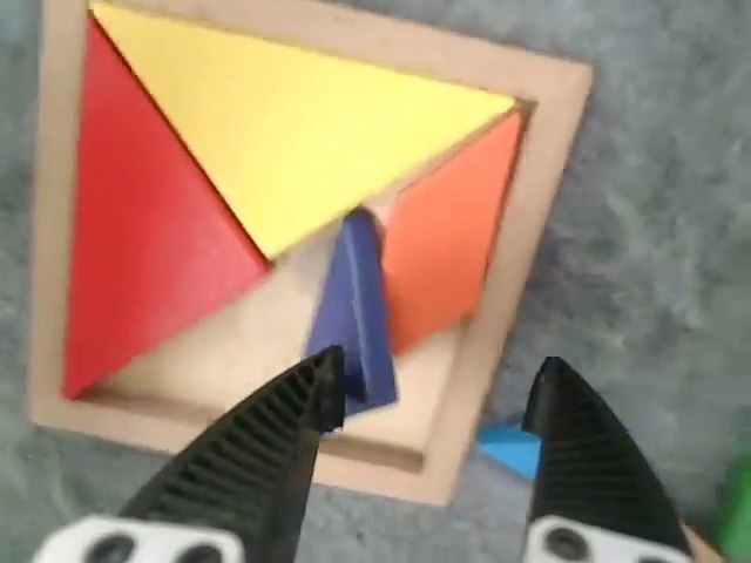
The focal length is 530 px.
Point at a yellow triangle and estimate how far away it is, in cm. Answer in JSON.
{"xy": [293, 141], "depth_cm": 12.4}
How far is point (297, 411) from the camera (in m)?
0.105
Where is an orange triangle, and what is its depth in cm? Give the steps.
Location: (452, 246)
Opposite edges: (388, 216), (496, 243)
Size in pixels = sqrt((496 - 388)**2 + (243 - 216)**2) = 111 px
Real size ~ 2.8 cm
Depth = focal length * real size / size in pixels = 530 * 2.8 / 111 = 13.4 cm
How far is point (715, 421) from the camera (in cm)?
14.7
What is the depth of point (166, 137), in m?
0.124
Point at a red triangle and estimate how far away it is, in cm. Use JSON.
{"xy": [135, 223], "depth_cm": 12.9}
